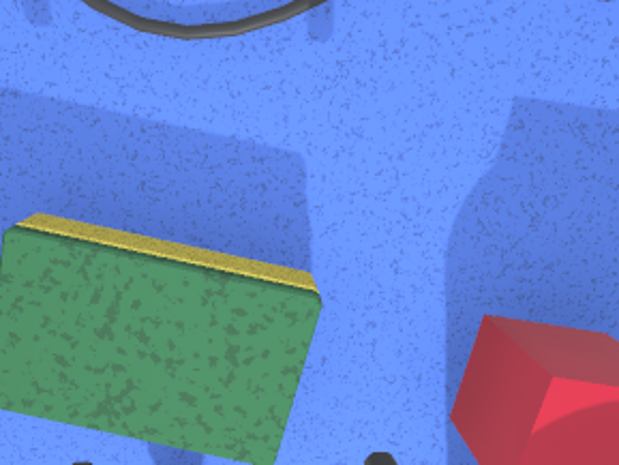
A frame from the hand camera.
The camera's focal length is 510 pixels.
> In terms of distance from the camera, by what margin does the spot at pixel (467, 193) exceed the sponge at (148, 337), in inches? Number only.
1.1
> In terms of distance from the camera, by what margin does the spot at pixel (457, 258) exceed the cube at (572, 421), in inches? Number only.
1.2
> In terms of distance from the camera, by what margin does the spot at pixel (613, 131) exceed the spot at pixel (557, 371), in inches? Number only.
1.0
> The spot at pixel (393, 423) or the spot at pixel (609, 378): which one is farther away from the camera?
spot at pixel (393, 423)
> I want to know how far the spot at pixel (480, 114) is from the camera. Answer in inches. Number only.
7.1
